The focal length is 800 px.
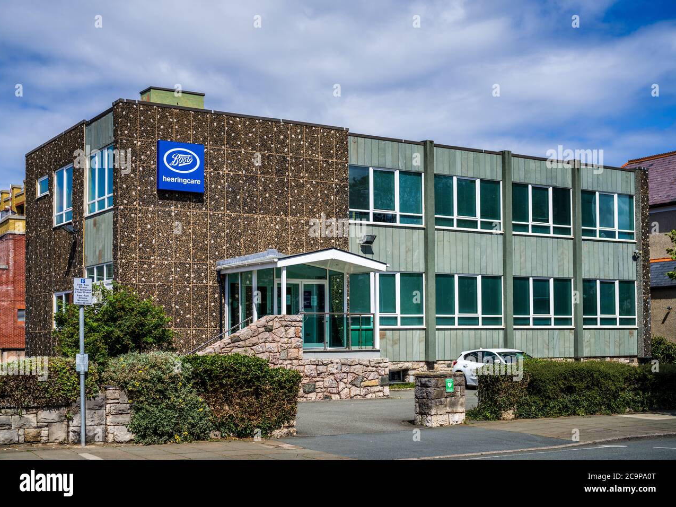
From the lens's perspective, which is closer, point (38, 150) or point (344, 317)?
point (344, 317)

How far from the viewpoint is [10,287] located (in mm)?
44369

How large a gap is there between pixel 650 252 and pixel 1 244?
3533 centimetres

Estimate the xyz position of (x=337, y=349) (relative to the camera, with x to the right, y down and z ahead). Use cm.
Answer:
(-2, 275, 2272)

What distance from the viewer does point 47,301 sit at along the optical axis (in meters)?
26.9

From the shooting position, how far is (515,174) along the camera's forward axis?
29596mm

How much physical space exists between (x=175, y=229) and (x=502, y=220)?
40.9 ft

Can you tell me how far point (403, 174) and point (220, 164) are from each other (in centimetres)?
668

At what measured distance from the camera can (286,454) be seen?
12968mm

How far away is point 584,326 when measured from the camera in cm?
3072

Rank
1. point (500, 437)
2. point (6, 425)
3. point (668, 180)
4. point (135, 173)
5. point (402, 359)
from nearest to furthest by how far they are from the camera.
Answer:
point (6, 425) → point (500, 437) → point (135, 173) → point (402, 359) → point (668, 180)

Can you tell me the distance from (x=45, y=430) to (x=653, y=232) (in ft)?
114

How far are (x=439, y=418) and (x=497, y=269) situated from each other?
43.2ft

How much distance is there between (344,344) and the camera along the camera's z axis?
23266 mm

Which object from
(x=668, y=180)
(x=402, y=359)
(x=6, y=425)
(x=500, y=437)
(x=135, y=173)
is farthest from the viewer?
(x=668, y=180)

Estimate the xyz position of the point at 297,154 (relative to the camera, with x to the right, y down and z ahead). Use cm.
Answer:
(-127, -312, 2512)

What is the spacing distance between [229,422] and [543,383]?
7.65 m

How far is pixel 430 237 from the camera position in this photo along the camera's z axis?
27.3 m

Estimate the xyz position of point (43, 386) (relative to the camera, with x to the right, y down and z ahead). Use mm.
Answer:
(-4875, 2205, 13147)

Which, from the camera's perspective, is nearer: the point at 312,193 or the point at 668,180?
the point at 312,193

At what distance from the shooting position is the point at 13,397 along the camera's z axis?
508 inches

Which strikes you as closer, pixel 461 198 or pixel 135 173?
pixel 135 173

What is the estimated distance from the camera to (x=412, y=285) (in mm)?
27220
